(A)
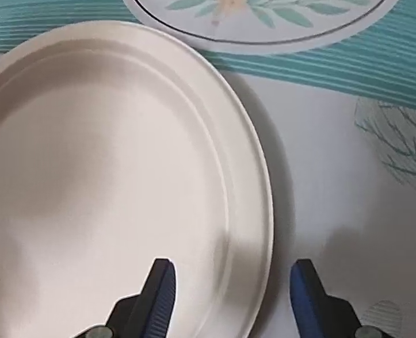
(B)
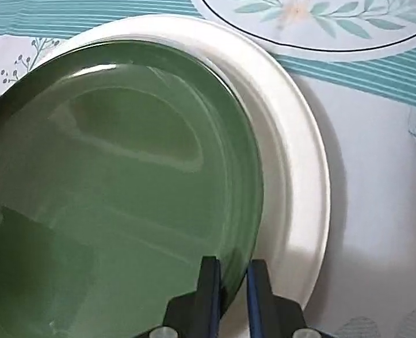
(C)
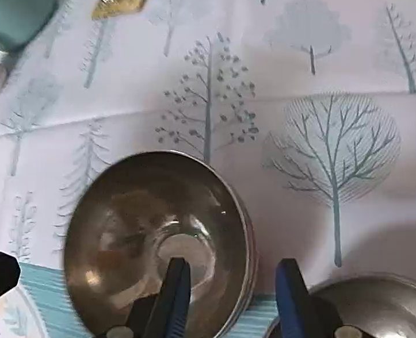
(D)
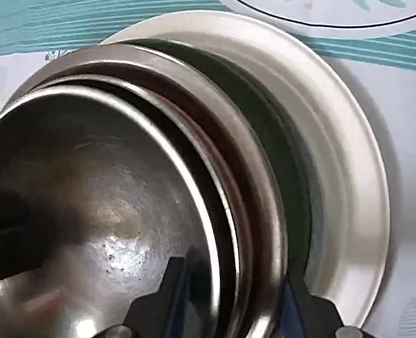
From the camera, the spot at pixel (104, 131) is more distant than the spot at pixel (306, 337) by 4.0 centimetres.
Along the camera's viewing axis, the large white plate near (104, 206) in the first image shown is 18.0 centimetres out.
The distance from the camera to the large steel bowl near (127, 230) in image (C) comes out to 21.9 centimetres.
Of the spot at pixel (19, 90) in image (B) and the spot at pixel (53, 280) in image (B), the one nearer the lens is the spot at pixel (53, 280) in image (B).
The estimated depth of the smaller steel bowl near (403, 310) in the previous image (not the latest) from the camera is 14.1 centimetres.
